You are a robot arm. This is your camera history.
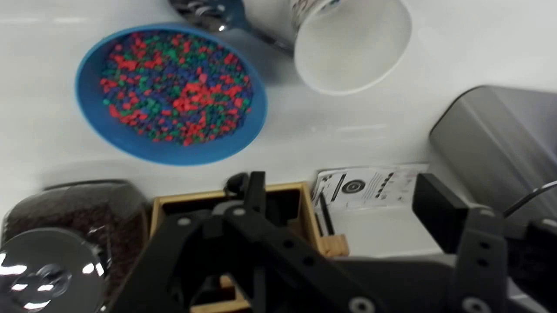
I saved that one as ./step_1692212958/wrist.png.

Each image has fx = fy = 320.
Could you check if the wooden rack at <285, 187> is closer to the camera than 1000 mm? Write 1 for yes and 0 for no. 1
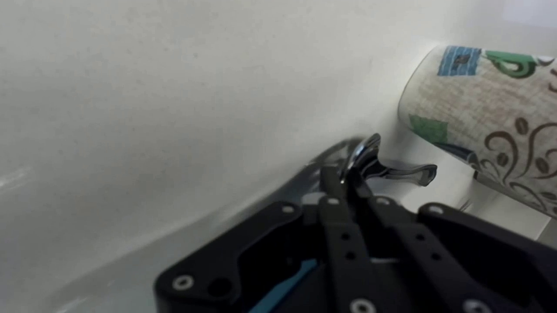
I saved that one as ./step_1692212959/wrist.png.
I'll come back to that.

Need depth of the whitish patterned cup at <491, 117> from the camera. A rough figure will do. 173 mm
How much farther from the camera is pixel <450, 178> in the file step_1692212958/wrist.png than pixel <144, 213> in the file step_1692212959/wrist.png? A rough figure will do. 485 mm
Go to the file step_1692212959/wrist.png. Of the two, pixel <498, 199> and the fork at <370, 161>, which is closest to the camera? the fork at <370, 161>
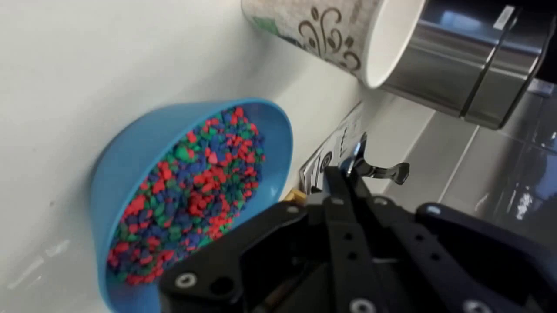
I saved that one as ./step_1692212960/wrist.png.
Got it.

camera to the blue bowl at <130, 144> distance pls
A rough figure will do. 188 mm
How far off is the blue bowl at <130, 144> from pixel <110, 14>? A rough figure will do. 71 mm
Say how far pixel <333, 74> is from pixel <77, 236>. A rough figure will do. 355 mm
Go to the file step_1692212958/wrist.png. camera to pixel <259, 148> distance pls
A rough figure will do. 468 mm
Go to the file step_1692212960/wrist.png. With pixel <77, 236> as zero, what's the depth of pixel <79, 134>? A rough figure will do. -30 mm
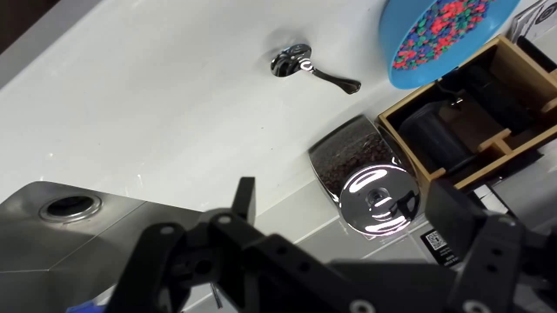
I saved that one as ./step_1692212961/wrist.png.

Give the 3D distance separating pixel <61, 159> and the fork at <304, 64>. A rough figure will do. 286 mm
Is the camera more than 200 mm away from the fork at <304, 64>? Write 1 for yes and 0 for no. 1
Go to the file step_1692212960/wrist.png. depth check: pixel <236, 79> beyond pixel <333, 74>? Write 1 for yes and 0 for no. 0
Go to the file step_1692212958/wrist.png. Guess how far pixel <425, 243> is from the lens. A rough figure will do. 619 mm
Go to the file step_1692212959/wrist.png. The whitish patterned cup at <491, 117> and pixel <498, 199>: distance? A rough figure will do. 641 mm
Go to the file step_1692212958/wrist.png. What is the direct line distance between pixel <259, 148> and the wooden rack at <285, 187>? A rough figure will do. 105 mm
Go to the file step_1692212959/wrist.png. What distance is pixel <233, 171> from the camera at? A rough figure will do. 142 mm
